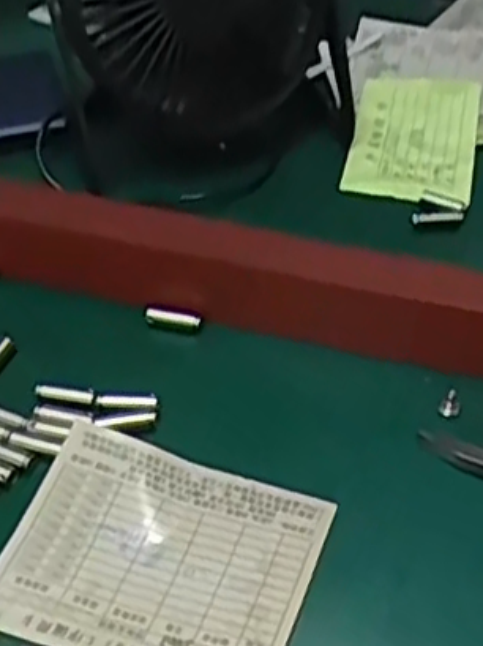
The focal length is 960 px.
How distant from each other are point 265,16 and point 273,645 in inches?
12.43

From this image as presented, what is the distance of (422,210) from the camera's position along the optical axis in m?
0.485

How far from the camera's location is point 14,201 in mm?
449

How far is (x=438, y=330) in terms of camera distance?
399 millimetres

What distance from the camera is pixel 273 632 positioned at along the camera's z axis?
31.7cm

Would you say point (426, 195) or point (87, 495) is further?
point (426, 195)

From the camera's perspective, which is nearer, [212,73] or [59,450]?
[59,450]

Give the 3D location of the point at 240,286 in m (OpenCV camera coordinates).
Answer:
(0.000, -0.015, 0.422)

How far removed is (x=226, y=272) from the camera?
16.40 inches

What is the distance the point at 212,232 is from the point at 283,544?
143 mm

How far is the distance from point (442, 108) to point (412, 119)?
20 millimetres

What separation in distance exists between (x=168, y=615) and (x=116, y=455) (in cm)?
7.1

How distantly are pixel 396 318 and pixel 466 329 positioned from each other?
0.030 m

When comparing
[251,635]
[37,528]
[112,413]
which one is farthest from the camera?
[112,413]

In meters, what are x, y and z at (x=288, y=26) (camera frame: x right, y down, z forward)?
(0.024, -0.149, 0.503)

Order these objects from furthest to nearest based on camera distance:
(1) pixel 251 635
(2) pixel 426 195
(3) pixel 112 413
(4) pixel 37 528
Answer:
1. (2) pixel 426 195
2. (3) pixel 112 413
3. (4) pixel 37 528
4. (1) pixel 251 635

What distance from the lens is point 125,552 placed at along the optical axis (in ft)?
1.140

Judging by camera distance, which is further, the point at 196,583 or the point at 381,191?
the point at 381,191

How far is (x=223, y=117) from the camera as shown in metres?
0.520

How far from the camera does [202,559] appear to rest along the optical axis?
344 mm

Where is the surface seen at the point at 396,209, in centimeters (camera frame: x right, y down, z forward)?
(7.9, -5.7, 49.2)

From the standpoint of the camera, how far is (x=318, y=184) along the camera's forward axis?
20.02 inches

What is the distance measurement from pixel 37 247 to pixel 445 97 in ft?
0.821
